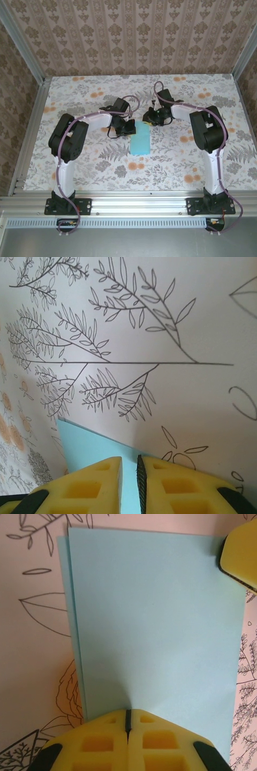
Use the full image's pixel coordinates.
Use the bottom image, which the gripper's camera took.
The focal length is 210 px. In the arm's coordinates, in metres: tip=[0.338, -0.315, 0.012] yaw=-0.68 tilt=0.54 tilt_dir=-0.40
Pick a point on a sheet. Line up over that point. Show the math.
Sheet: pixel (153, 621)
Spot straight below the gripper: (126, 718)
Gap right in the image ≈ 0.013 m
Gap up in the image ≈ 0.043 m
Image right, in the arm's axes = (cos(yaw), sin(yaw)) = (cos(-0.68), sin(-0.68)) = (0.778, -0.629)
Image up, in the arm's axes = (-sin(yaw), cos(yaw)) = (0.629, 0.778)
Move = gap right × image right + gap up × image up = 0.013 × (0.778, -0.629) + 0.043 × (0.629, 0.778) = (0.037, 0.025) m
New position = tip + move = (0.338, -0.315) + (0.037, 0.025) = (0.375, -0.290) m
Distance to move = √(0.037² + 0.025²) = 0.045 m
Lined up before moving (within 0.02 m)? 0.045 ≥ 0.02, so no
